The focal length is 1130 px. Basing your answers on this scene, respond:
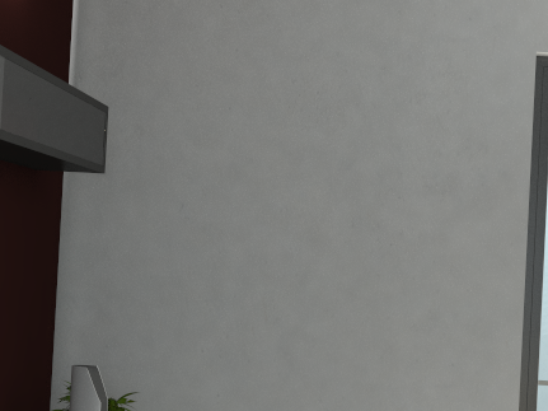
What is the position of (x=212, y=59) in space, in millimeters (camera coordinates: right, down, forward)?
(-291, -705, 5530)

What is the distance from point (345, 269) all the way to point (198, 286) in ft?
2.33

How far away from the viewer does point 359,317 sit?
17.7 ft

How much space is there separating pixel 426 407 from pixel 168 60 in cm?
209

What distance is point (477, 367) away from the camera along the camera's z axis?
209 inches

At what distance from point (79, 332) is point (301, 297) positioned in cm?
109

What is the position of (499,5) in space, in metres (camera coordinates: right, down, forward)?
(1.08, -0.96, 5.40)

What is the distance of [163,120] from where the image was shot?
5.54 meters

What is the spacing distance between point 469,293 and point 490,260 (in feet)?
0.61

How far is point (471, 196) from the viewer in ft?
17.6

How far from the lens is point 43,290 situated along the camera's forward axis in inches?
210

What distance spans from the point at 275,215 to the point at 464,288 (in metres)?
0.98

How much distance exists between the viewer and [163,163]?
5.53 meters

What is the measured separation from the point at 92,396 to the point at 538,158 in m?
2.41

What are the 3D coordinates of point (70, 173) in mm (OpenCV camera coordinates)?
(-977, -151, 5569)

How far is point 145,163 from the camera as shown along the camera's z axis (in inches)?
218

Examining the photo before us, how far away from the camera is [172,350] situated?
5469 mm

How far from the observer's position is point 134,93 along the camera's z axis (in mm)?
5559
